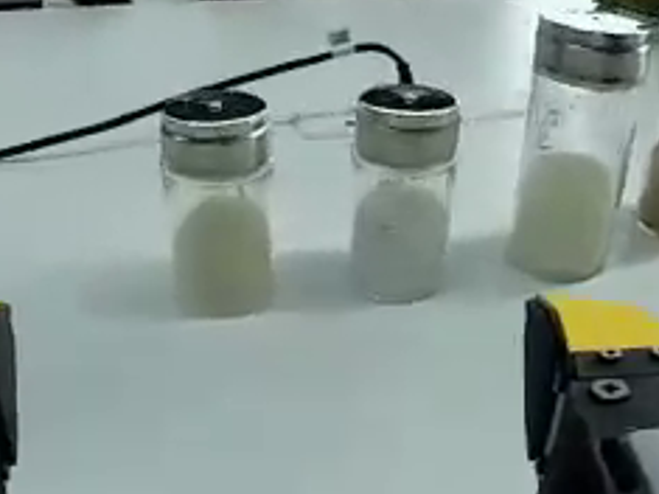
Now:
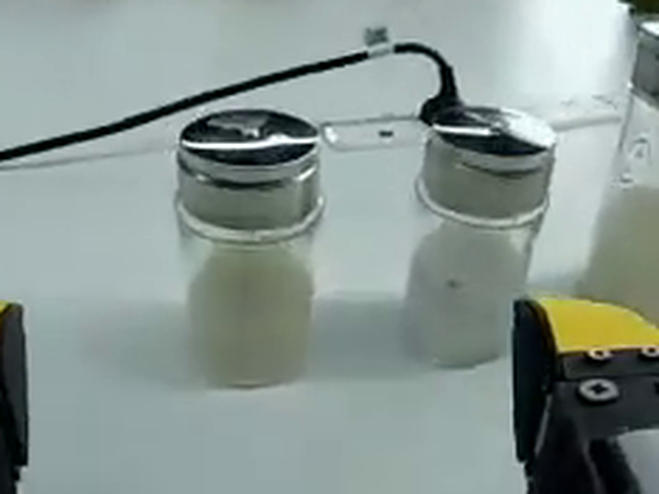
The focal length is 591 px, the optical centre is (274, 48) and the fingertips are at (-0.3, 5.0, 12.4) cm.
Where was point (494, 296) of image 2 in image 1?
[420, 238]
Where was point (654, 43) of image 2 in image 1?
[548, 27]
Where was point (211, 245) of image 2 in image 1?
[188, 193]
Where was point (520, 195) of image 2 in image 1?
[432, 149]
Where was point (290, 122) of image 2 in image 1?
[247, 97]
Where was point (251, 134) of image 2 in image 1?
[216, 106]
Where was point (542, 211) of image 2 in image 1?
[454, 165]
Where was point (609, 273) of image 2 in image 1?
[535, 231]
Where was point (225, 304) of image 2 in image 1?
[200, 243]
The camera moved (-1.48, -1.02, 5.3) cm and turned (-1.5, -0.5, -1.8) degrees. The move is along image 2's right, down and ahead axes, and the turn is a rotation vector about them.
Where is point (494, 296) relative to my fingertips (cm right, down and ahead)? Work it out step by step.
Match in image 1: (420, 238)
Lens distortion: too large to triangulate
Depth by eye ~ 18.2 cm
Right of the camera ~ 7.7 cm
Down from the camera ~ 8.6 cm
Offset = (right, down, depth) - fingertips = (7.7, 8.6, 18.2) - (-0.3, 5.0, 12.4) = (8.0, 3.6, 5.8) cm
Between the fingers? no
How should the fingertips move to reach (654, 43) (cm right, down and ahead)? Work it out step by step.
Match in image 1: (548, 27)
Lens distortion: too large to triangulate
Depth by eye ~ 17.9 cm
Right of the camera ~ 13.6 cm
Down from the camera ~ -0.2 cm
Offset = (right, down, depth) - fingertips = (13.6, -0.2, 17.9) - (-0.3, 5.0, 12.4) = (13.9, -5.2, 5.5) cm
Between the fingers? no
